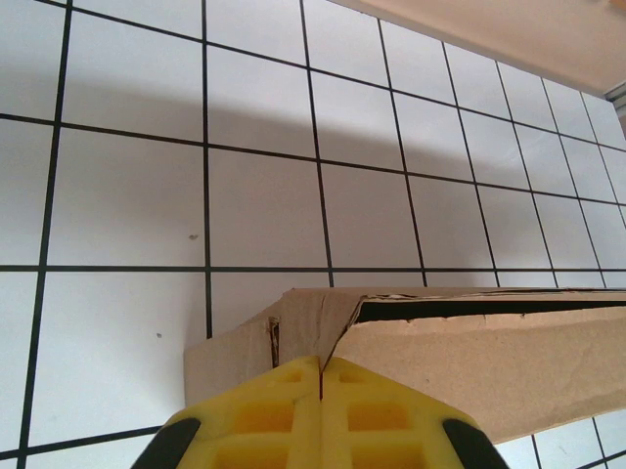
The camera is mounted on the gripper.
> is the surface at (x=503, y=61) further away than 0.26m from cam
Yes.
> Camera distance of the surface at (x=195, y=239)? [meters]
0.279
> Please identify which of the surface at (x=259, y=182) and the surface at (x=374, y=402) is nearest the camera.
surface at (x=374, y=402)
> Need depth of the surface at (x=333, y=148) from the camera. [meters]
0.360
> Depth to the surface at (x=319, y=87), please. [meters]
0.374
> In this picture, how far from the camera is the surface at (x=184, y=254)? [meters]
0.272
